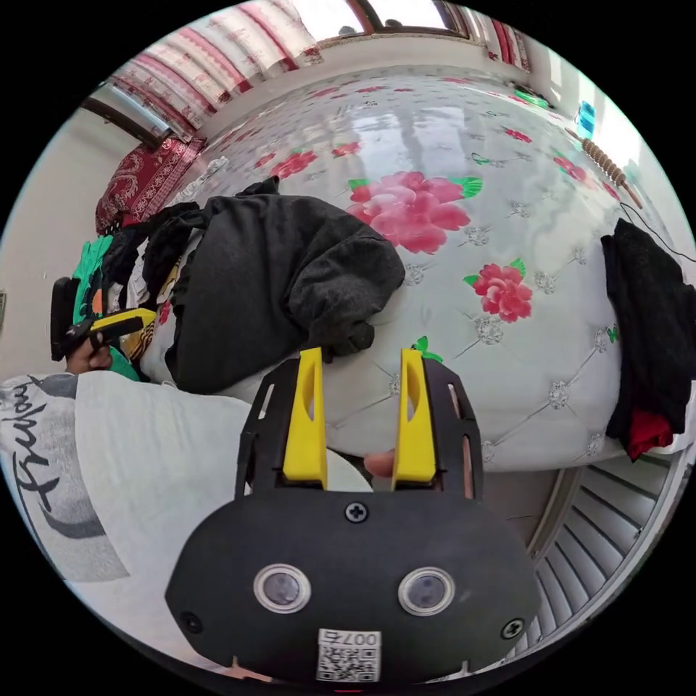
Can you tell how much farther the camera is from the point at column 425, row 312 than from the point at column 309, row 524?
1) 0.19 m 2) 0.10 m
1
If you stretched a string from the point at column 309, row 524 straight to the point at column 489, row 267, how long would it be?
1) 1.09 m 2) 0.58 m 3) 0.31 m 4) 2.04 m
3
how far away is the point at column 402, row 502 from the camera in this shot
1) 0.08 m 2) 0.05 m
2
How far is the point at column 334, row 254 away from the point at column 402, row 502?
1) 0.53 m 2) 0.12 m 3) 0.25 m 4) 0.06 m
3
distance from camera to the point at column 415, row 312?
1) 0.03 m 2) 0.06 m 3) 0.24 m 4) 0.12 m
3
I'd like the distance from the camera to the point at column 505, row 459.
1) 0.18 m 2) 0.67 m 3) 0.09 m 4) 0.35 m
1
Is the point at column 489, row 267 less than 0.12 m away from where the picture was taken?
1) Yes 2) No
2
